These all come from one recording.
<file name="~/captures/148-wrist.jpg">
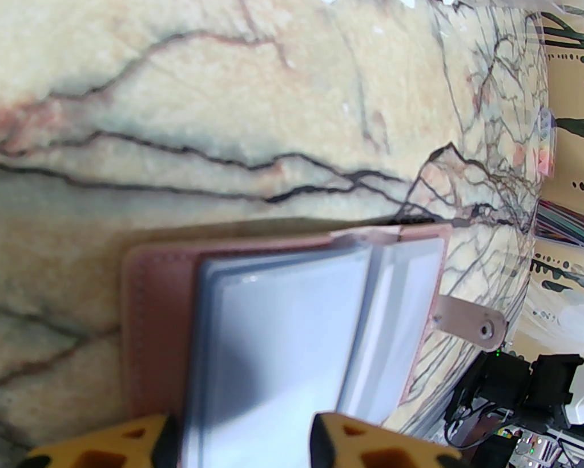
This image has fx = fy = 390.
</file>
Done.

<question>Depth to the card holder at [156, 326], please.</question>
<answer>7.8 cm</answer>
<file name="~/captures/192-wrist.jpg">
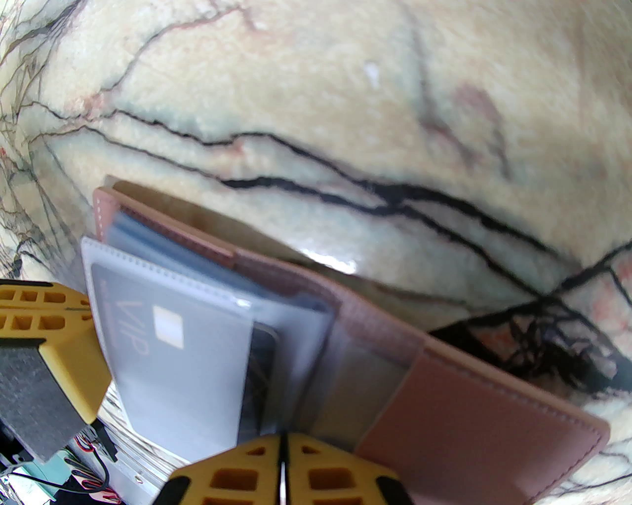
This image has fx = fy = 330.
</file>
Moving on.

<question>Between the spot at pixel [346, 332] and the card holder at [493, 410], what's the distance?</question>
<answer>3.6 cm</answer>
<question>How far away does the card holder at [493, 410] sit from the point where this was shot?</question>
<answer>5.0 cm</answer>
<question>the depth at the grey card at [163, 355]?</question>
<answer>7.9 cm</answer>
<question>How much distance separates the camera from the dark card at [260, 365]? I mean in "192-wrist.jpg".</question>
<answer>7.2 cm</answer>
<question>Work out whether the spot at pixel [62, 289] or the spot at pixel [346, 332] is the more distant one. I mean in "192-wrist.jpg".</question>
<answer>the spot at pixel [62, 289]</answer>
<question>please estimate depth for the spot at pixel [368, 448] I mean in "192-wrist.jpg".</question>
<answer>6.8 cm</answer>
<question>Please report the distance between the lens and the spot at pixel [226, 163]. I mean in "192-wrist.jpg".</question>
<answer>7.1 cm</answer>
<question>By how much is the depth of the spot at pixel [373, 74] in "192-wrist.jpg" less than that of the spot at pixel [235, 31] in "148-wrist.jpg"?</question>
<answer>2.8 cm</answer>
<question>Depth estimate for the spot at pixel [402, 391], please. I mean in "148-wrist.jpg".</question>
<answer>18.3 cm</answer>
